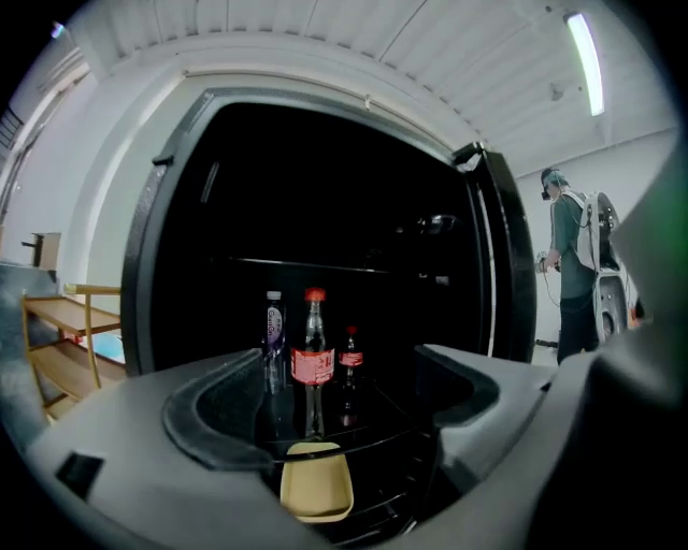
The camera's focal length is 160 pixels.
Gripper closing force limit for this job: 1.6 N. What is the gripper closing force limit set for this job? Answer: The gripper closing force limit is 1.6 N.
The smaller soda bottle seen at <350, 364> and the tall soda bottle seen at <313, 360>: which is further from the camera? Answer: smaller soda bottle
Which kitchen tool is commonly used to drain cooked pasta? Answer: A colander
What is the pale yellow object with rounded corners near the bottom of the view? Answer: A shallow tray or dish
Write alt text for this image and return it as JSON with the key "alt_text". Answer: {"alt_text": "Fisheye view from a gripper facing a dark open compartment with bottles on a shelf and a yellow tray below"}
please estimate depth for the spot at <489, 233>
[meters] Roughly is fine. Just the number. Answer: 0.17
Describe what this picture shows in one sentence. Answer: A gripper reaches toward an open, dark cabinet or fridge holding three bottles and a pale yellow tray, while a person wearing a headset stands off to the right.
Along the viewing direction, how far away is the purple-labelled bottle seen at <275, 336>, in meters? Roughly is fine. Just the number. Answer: 0.32
